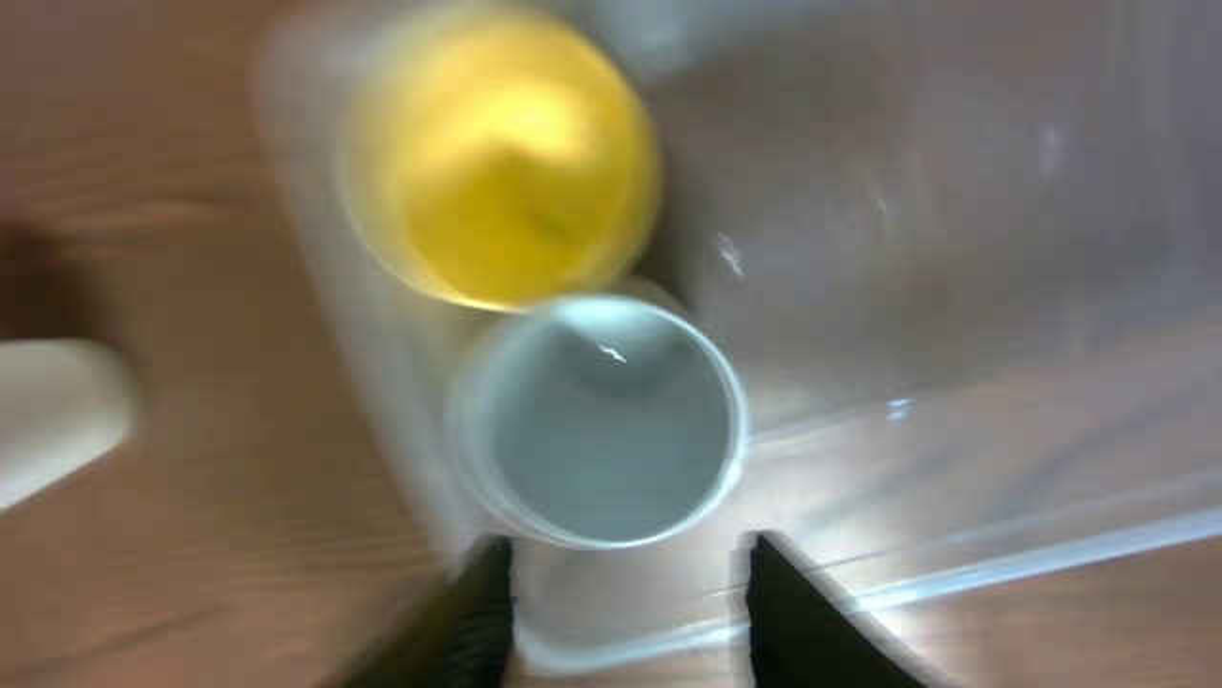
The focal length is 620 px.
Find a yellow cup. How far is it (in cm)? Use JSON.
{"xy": [503, 161], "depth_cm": 23.0}
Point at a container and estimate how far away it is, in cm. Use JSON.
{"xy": [936, 255], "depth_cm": 24.3}
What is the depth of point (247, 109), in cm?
26.9
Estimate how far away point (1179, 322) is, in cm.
23.6
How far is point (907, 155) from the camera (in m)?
0.24
